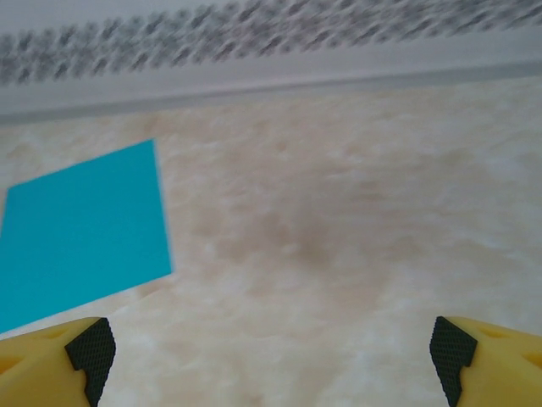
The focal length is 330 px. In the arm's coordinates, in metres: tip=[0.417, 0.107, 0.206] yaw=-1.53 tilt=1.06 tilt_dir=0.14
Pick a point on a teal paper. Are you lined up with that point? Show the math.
Teal paper: pixel (83, 239)
Going straight down, the gripper lands at: (315, 395)
Error right in the picture ≈ -0.241 m
Error up in the picture ≈ 0.153 m
Picture right, in the arm's axes = (cos(yaw), sin(yaw)) = (cos(-1.53), sin(-1.53)) = (0.041, -0.999)
Picture up, in the arm's axes = (-sin(yaw), cos(yaw)) = (0.999, 0.041)
Move = error right × picture right + error up × picture up = -0.241 × (0.041, -0.999) + 0.153 × (0.999, 0.041) = (0.143, 0.247) m
Goal = tip + move = (0.417, 0.107) + (0.143, 0.247) = (0.560, 0.354) m
Length of the move = √(0.143² + 0.247²) = 0.285 m
Lined up (within 0.02 m)? 0.285 ≥ 0.02, so no
